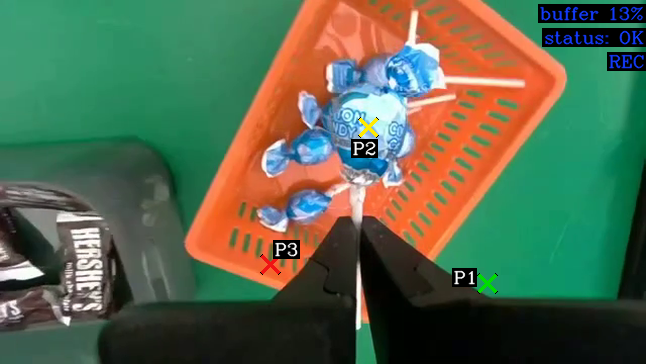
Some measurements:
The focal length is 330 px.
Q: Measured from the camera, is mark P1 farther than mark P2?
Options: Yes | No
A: Yes
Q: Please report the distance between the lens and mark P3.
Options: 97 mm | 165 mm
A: 165 mm
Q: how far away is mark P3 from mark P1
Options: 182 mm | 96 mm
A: 182 mm
